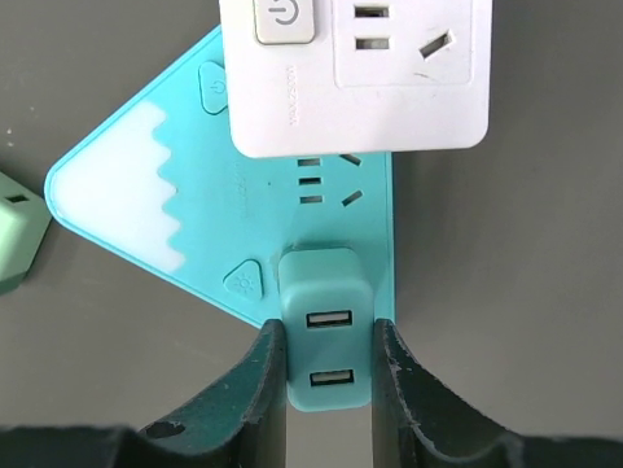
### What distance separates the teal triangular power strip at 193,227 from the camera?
Roughly 0.173 meters.

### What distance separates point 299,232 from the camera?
Roughly 0.171 meters.

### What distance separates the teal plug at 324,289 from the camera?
Roughly 0.137 meters.

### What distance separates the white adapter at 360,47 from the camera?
Roughly 0.119 meters.

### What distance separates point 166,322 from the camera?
Roughly 0.231 meters.

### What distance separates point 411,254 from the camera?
Roughly 0.209 meters.

